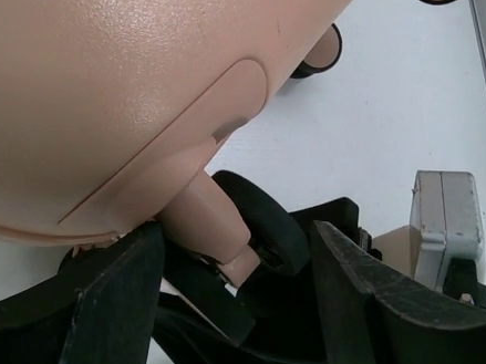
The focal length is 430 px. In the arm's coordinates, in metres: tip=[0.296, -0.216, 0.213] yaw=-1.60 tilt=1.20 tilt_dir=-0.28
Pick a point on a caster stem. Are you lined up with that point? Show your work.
Caster stem: pixel (213, 226)
Where the gripper would land if it went straight down: (94, 258)
Gap right in the picture ~ -0.007 m, after correcting for the viewing angle (in raw pixels, the point is right of the landing spot)
Gap up in the picture ~ 0.001 m
Picture right, in the arm's axes = (cos(yaw), sin(yaw)) = (cos(-1.60), sin(-1.60)) = (-0.029, -1.000)
Picture up, in the arm's axes = (-sin(yaw), cos(yaw)) = (1.000, -0.029)
Move = gap right * picture right + gap up * picture up = -0.007 * (-0.029, -1.000) + 0.001 * (1.000, -0.029) = (0.001, 0.007) m
Target = tip + move = (0.296, -0.216) + (0.001, 0.007) = (0.297, -0.209) m
Length of the move = sqrt(0.001**2 + 0.007**2) = 0.007 m
Lined up (within 0.02 m)? 0.007 < 0.02, so yes
